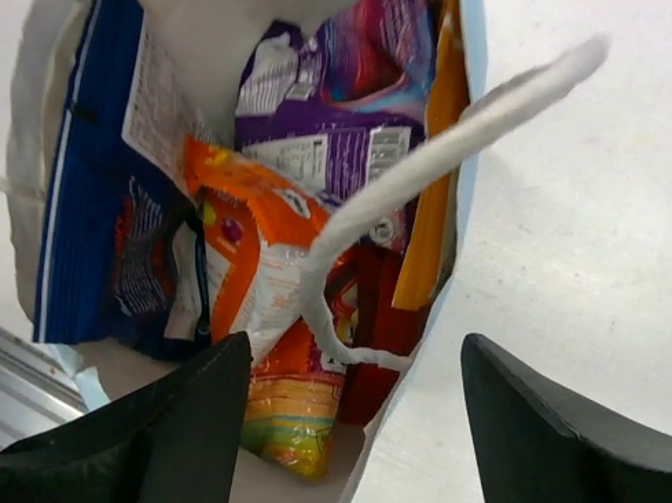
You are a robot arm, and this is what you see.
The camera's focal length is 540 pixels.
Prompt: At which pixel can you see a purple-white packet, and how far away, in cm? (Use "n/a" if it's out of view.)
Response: (x=336, y=95), 26 cm

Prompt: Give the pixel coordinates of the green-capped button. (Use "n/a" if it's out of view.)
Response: n/a

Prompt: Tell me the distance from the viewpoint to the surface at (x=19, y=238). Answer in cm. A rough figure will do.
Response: approx. 18 cm

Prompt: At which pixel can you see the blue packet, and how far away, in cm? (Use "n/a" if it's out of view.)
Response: (x=102, y=205), 20 cm

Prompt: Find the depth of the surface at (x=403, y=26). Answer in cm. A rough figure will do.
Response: approx. 24 cm

